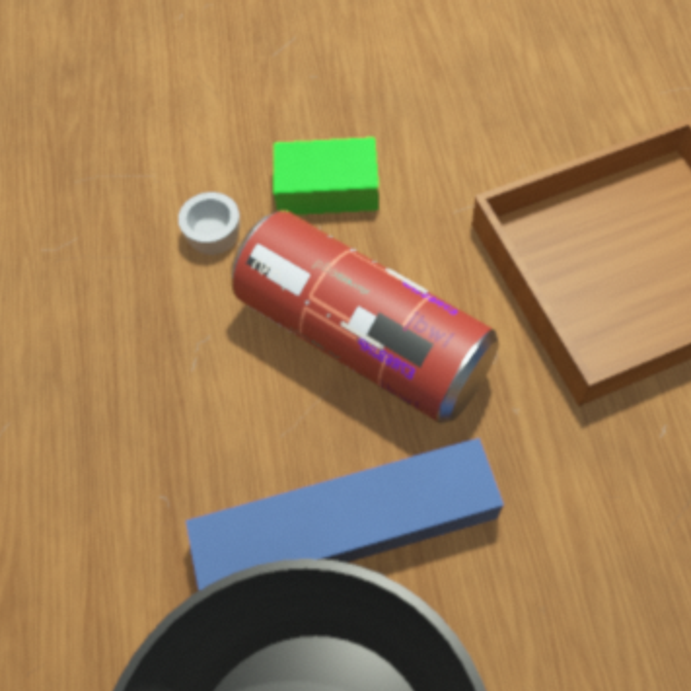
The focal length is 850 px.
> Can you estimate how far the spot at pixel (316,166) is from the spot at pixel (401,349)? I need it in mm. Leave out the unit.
141
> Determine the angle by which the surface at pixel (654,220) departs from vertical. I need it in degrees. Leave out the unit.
90
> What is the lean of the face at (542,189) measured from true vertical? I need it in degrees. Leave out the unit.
2
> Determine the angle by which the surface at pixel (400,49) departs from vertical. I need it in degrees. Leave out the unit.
90
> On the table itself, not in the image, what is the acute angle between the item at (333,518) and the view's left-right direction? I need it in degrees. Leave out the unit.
15
